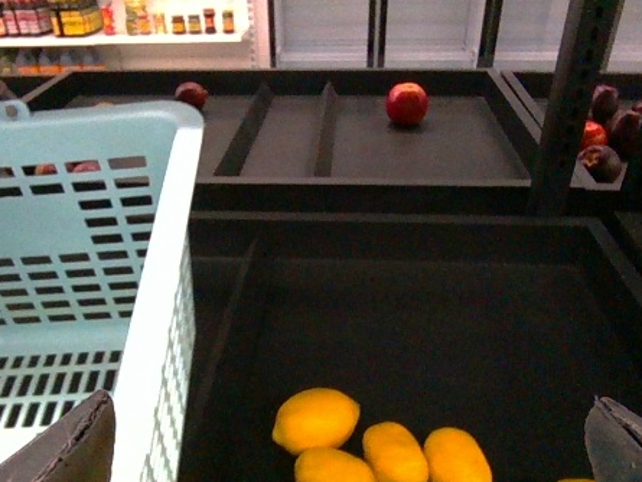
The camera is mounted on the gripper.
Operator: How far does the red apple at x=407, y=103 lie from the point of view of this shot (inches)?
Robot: approximately 55.3 in
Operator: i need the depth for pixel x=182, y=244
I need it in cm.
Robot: approximately 29.4 cm
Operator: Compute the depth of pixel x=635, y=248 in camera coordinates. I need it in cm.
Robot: approximately 81.9 cm
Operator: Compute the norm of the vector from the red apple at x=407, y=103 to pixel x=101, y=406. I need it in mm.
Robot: approximately 1382 mm
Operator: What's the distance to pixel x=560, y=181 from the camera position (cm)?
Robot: approximately 88.1 cm
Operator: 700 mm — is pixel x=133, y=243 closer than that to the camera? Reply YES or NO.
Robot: YES
